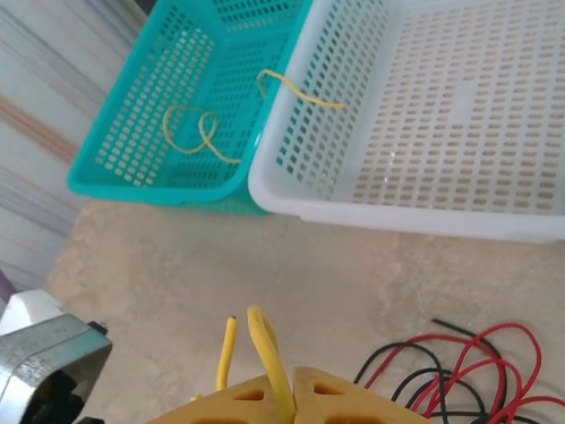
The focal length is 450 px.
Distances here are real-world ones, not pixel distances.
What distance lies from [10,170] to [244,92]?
1.179 ft

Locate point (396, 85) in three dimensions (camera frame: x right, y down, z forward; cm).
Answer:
(12.1, -13.3, 47.3)

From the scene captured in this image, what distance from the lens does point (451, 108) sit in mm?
427

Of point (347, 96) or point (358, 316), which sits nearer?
point (358, 316)

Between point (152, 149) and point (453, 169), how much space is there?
379 mm

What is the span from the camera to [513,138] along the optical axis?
382 millimetres

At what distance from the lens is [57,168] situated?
2.304 feet

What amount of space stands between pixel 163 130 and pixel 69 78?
0.251m

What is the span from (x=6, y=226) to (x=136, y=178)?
237 mm

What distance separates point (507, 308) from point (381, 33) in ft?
1.063

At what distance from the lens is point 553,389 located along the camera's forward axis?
0.292m

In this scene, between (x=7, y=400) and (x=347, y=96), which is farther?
(x=347, y=96)

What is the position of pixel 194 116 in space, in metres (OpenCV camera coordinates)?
(-0.122, -0.132, 0.624)

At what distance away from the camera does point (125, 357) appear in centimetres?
49.2

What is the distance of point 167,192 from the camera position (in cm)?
41.8

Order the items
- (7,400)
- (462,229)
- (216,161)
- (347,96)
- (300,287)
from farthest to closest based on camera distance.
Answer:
(216,161) > (347,96) > (300,287) > (462,229) > (7,400)

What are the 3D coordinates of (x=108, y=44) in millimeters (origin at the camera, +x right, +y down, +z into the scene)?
(-289, -277, 752)

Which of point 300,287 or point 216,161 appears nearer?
point 300,287

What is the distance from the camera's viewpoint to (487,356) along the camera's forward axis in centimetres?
32.0

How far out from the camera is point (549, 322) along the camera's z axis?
0.311m

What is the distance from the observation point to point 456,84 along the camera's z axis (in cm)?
43.7

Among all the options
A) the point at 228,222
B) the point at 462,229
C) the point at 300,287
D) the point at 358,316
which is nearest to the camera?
the point at 462,229

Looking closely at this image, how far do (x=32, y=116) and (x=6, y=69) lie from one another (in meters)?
0.069
